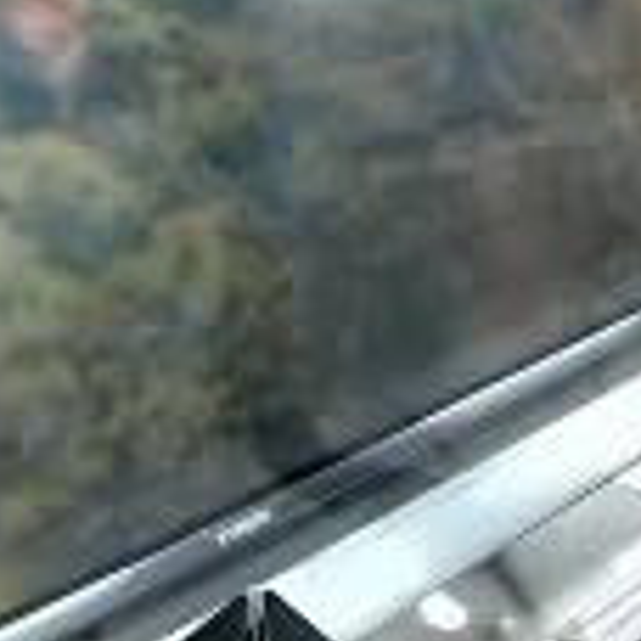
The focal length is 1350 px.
Question: distance from camera to the point at 452,36? I need it in millimeters. Digits only.
Answer: 590

Question: distance from camera to the point at 87,295? I need it in millimeters. Digits only.
Answer: 463

Question: distance from camera to the point at 126,306? I need it in millimeters. Digits only.
Answer: 473

